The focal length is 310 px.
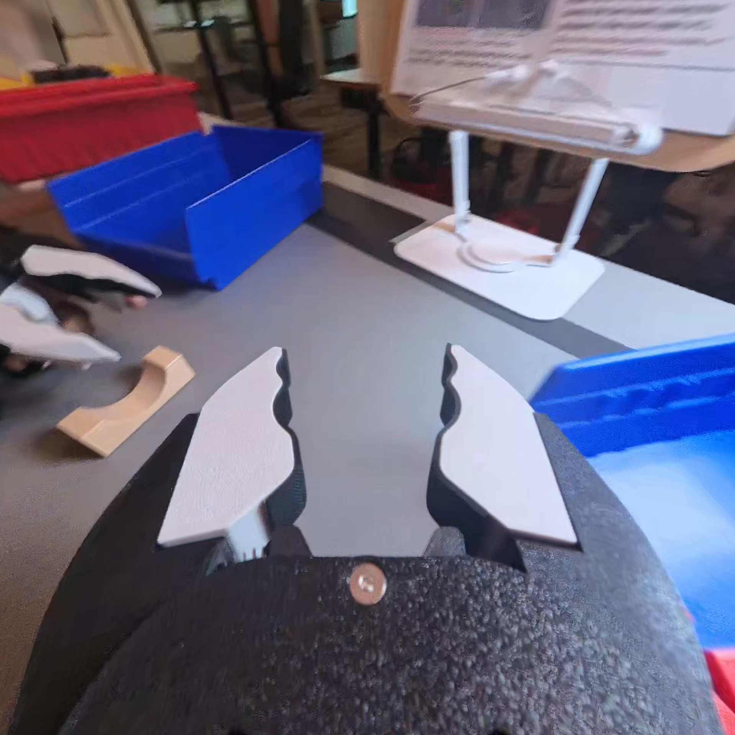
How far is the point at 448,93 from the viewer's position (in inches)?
11.57

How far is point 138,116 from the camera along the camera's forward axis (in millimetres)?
630

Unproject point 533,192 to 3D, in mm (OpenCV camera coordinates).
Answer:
(900, -946, 1669)

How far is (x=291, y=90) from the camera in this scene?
9.385ft

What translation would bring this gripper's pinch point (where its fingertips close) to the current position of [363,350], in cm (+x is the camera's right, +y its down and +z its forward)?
(-0.3, -0.8, 16.3)

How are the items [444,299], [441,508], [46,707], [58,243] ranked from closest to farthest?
[46,707] < [441,508] < [58,243] < [444,299]

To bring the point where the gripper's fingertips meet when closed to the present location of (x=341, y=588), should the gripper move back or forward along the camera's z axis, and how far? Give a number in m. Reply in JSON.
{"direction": "back", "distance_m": 0.095}

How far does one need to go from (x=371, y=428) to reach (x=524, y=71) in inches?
12.52

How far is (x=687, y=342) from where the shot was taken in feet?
0.532

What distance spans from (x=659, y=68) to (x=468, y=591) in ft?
1.108

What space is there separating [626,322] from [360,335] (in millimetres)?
278

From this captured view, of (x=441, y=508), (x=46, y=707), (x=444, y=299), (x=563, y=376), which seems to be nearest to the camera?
(x=46, y=707)

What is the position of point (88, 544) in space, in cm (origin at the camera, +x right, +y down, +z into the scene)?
(-5.3, 3.4, 5.9)

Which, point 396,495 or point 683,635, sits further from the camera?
point 396,495

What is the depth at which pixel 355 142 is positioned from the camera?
11.060 ft

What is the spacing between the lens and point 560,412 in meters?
0.178

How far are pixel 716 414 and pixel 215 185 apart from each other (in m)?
0.697

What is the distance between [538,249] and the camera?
0.407 metres

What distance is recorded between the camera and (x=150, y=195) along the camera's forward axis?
1.475 ft

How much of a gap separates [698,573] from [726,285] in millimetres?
2044

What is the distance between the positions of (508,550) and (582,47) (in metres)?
0.346

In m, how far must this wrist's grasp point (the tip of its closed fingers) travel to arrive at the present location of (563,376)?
0.101

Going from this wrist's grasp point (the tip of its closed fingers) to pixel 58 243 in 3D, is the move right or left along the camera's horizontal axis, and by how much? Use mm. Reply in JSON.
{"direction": "left", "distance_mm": 245}

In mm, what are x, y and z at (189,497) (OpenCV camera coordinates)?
(-39, 28, 67)

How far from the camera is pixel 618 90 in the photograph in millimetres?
223

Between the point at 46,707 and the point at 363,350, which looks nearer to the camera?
the point at 46,707
